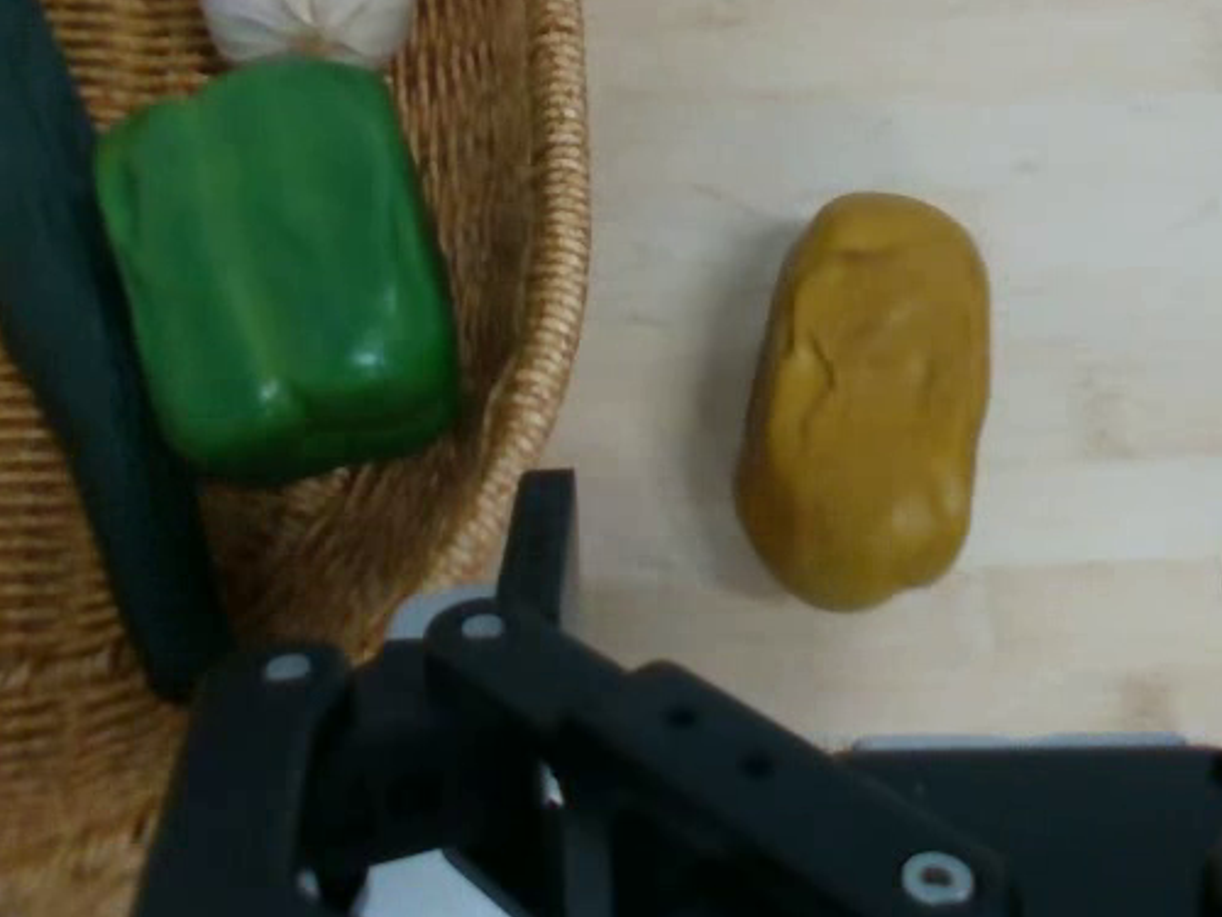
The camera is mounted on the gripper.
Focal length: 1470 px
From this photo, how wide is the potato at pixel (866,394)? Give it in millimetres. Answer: Something like 50 millimetres.
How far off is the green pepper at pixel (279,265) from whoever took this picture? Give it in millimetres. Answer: Its depth is about 292 millimetres.
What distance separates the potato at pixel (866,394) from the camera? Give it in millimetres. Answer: 310 millimetres or so.
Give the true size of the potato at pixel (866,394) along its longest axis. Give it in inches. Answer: Probably 3.6 inches.
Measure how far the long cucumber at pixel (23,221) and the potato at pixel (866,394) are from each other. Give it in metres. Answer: Just about 0.182 metres.
